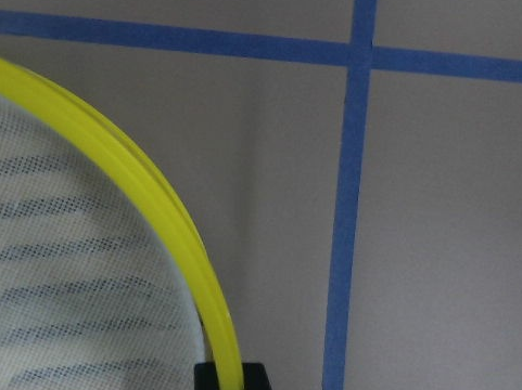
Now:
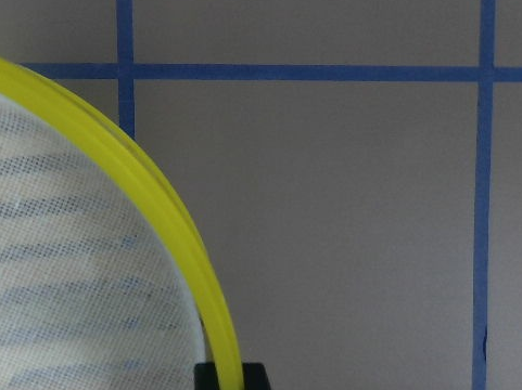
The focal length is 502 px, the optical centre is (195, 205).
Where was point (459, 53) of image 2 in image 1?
[320, 21]
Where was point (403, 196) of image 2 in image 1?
[221, 233]
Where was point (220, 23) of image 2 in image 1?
out of view
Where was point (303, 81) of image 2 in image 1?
[72, 43]
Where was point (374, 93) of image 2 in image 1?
[185, 71]
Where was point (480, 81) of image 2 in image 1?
[350, 67]
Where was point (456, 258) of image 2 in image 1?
[298, 332]
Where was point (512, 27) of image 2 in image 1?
out of view
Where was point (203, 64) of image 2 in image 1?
out of view
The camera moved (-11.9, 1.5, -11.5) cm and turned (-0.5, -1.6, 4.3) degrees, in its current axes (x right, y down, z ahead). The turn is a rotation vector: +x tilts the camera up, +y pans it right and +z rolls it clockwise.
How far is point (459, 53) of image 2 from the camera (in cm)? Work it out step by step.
Same point in image 1: (320, 21)
Lens distortion: small
Corrected for the turn = (320, 21) rotated by (0.5, 1.6, -4.3) degrees = (321, 5)
Shift in x = 321 − 459 = -138 px
Pixels from centre = 321 − 195 = 126 px
Depth = (focal length × move right − pixels from centre × move ahead) ÷ shift = (502 × (-11.9) − 126 × (-11.5)) ÷ (-138) = (-5973.8 − (-1449)) ÷ (-138) = -4524.8 ÷ (-138) = 32.8 cm
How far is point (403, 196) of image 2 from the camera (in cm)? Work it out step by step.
Same point in image 1: (221, 233)
Lens distortion: small
Corrected for the turn = (221, 233) rotated by (0.5, 1.6, -4.3) degrees = (237, 226)
Shift in x = 237 − 403 = -166 px
Pixels from centre = 237 − 195 = 42 px
Depth = (focal length × move right − pixels from centre × move ahead) ÷ shift = (502 × (-11.9) − 42 × (-11.5)) ÷ (-166) = (-5973.8 − (-483)) ÷ (-166) = -5490.8 ÷ (-166) = 33.1 cm
